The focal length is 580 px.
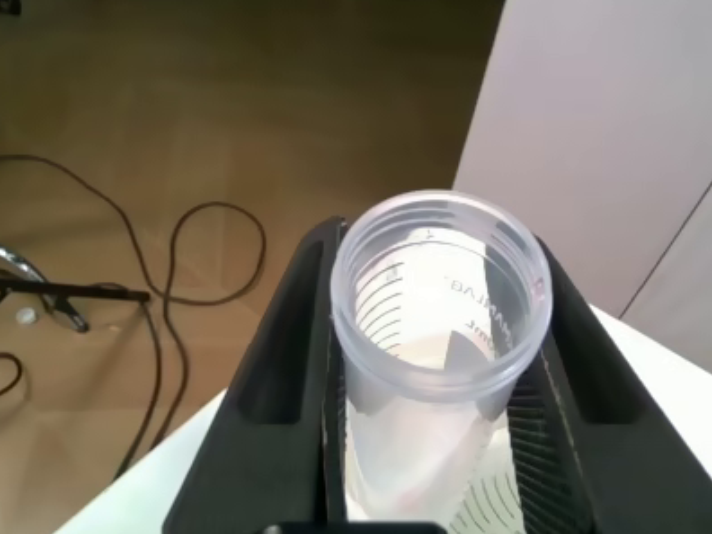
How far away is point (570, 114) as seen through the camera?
3.024ft

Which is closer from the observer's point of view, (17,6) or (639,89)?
(639,89)

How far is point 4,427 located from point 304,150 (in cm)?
101.2

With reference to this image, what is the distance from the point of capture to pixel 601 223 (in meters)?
1.039

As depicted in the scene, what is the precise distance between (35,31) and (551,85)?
1.850 meters

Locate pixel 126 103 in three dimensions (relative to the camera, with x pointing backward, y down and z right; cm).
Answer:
(-175.3, -49.5, -69.3)

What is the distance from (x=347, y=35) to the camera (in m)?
2.178

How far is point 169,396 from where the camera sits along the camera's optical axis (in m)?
1.098

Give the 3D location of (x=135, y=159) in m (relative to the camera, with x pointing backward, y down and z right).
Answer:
(-1.575, -0.293, -0.597)

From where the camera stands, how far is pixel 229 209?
1470mm

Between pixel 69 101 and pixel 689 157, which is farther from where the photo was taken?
pixel 69 101

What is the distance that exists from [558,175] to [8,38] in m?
1.874

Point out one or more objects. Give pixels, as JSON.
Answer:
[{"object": "clear graduated tube", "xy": [391, 236]}]

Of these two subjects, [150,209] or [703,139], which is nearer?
[703,139]

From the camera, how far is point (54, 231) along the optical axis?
136.4cm

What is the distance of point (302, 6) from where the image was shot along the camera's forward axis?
2315 millimetres

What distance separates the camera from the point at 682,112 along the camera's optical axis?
863 millimetres

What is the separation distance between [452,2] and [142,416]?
2132mm
